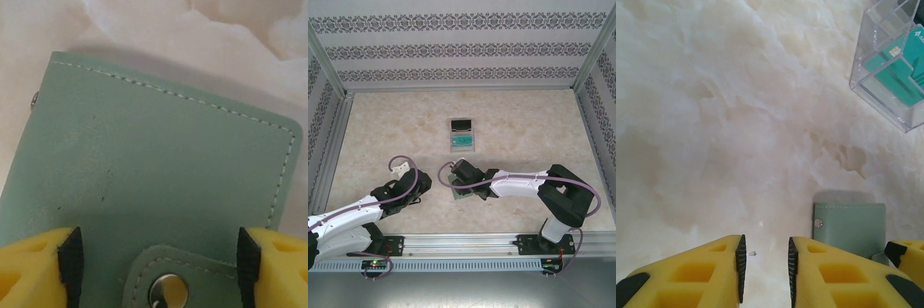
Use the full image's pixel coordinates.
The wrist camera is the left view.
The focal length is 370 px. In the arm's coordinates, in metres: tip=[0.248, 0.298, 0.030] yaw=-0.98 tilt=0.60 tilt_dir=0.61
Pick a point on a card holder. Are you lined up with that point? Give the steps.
Card holder: at (149, 168)
Spot straight below the gripper: (161, 241)
Offset right in the picture ≈ -0.003 m
Offset up in the picture ≈ 0.020 m
Picture right, in the arm's axes = (cos(yaw), sin(yaw)) = (cos(-0.98), sin(-0.98)) = (0.557, -0.830)
Picture up, in the arm's axes = (-sin(yaw), cos(yaw)) = (0.830, 0.557)
Move = offset right * picture right + offset up * picture up = -0.003 * (0.557, -0.830) + 0.020 * (0.830, 0.557) = (0.015, 0.014) m
Goal = tip + move = (0.248, 0.298) + (0.015, 0.014) = (0.263, 0.312) m
Length of the move = sqrt(0.015^2 + 0.014^2) = 0.021 m
Lined up (within 0.02 m)? 0.021 >= 0.02, so no
